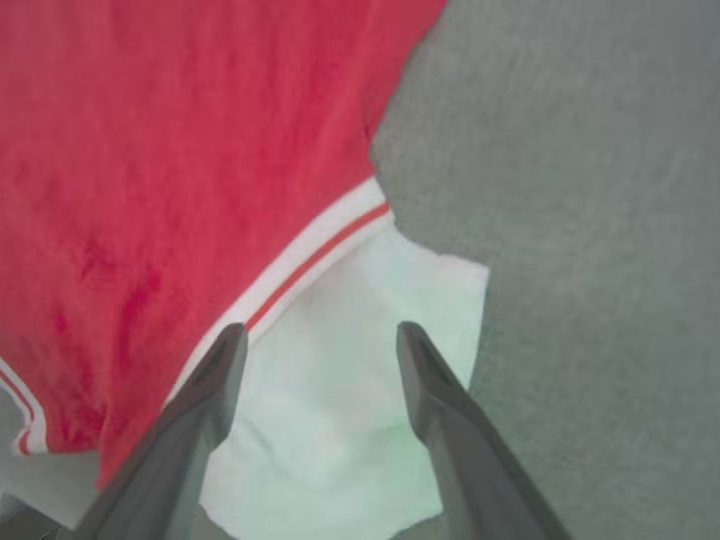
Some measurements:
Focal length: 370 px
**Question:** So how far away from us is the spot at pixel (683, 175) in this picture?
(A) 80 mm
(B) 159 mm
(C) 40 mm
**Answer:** B

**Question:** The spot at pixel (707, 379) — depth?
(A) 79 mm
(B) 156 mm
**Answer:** B

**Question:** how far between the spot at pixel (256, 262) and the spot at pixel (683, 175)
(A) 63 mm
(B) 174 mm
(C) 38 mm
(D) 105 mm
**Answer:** B

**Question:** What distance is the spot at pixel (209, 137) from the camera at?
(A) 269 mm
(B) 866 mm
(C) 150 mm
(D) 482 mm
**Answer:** C

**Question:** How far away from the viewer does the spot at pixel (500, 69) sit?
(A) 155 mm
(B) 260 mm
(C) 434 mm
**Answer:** A

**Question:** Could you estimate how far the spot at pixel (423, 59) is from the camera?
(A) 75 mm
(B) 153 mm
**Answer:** B

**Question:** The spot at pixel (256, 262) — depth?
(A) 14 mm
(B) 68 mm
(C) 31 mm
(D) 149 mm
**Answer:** D

